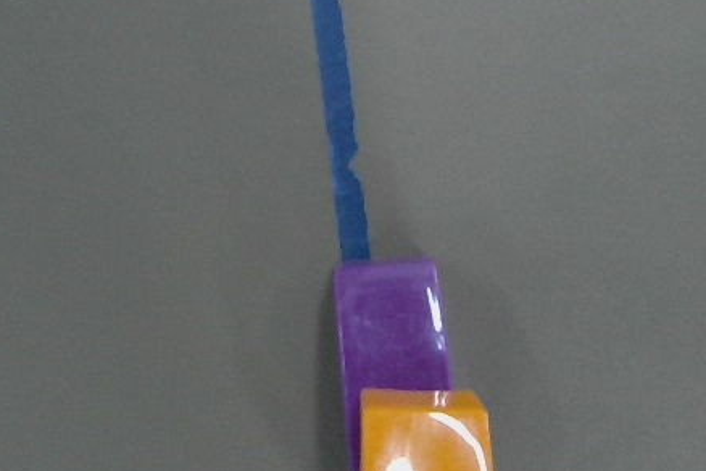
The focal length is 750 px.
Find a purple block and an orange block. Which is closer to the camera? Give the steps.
Purple block: pixel (389, 328), depth: about 21.8 cm
Orange block: pixel (424, 455), depth: about 18.0 cm
Comparison: 18.0 < 21.8
Answer: orange block
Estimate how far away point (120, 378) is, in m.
0.24
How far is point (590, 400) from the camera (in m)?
0.24
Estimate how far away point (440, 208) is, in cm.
24.3
